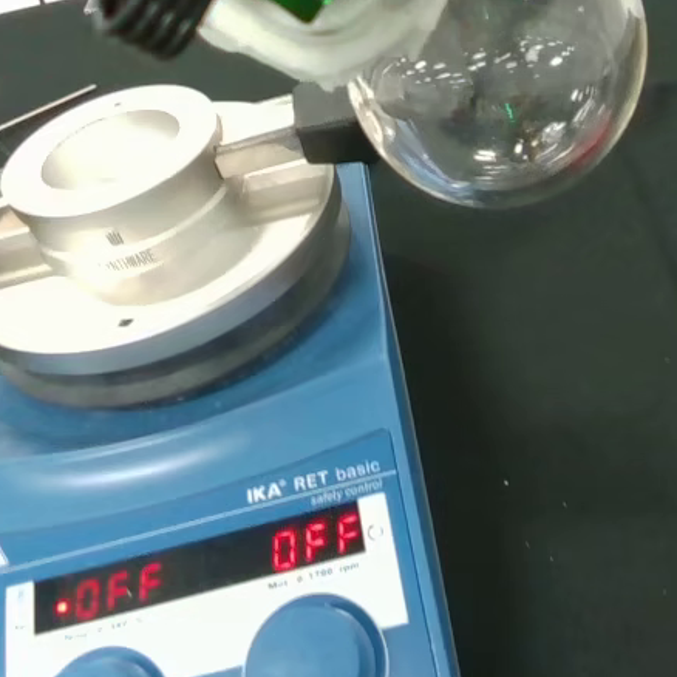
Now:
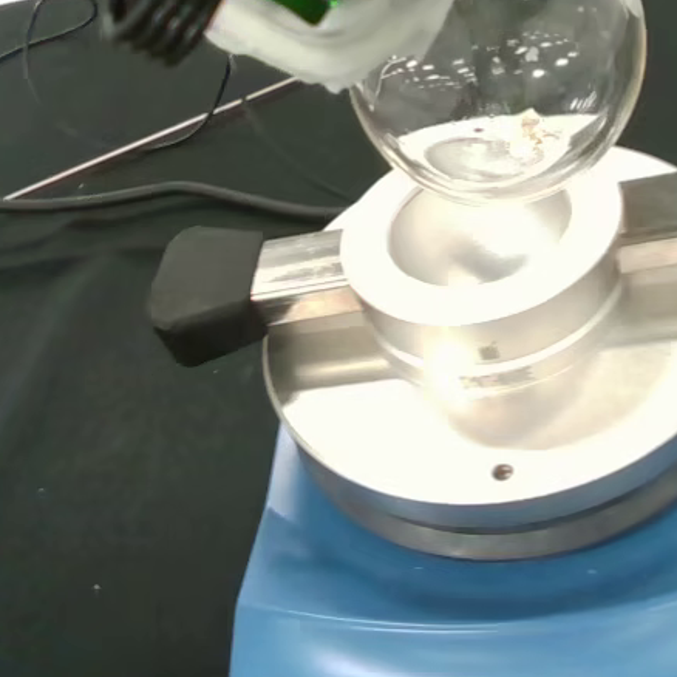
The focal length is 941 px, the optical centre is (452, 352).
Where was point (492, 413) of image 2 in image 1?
[127, 290]
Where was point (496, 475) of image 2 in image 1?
[121, 325]
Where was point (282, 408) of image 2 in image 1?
out of view
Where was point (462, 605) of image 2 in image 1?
[114, 438]
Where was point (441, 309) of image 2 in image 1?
[72, 207]
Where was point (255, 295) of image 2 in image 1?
out of view
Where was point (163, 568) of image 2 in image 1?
out of view
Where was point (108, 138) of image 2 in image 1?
out of view
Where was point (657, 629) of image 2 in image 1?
[253, 426]
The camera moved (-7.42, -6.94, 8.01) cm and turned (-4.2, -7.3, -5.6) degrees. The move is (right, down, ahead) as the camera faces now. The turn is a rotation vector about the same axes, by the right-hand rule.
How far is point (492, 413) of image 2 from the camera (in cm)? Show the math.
In image 1: (127, 290)
Lens distortion: small
With the camera's turn undone = (127, 290) rotated by (4.2, 7.3, 5.6) degrees = (265, 199)
Shift in x = 265 − 492 = -227 px
Pixels from centre = 265 − 452 = -187 px
Depth = (focal length × move right − pixels from centre × move ahead) ÷ shift = (941 × (-7.42) − (-187) × 8.01) ÷ (-227) = (-6982.22 − (-1497.87)) ÷ (-227) = -5484.35 ÷ (-227) = 24.2 cm
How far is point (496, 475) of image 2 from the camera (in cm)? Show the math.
In image 1: (121, 325)
Lens distortion: small
With the camera's turn undone = (121, 325) rotated by (4.2, 7.3, 5.6) degrees = (256, 232)
Shift in y = 232 − 475 = -243 px
Pixels from centre = 232 − 352 = -120 px
Depth = (focal length × move down − pixels from centre × move ahead) ÷ shift = (941 × (-6.94) − (-120) × 8.01) ÷ (-243) = (-6530.54 − (-961.2)) ÷ (-243) = -5569.34 ÷ (-243) = 22.9 cm
